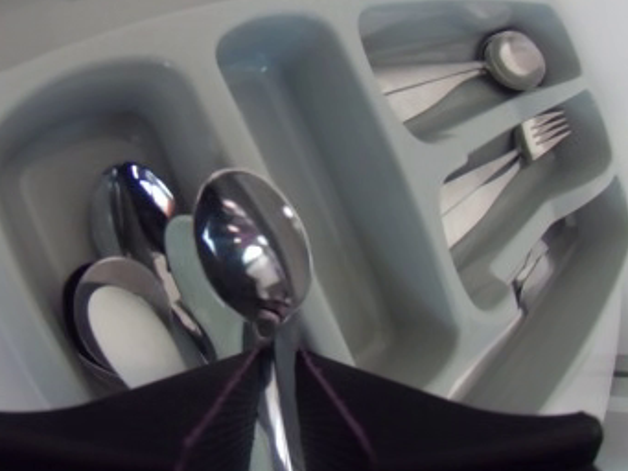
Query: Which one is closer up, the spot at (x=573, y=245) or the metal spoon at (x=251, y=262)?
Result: metal spoon at (x=251, y=262)
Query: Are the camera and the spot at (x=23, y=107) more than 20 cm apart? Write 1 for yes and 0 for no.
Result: 0
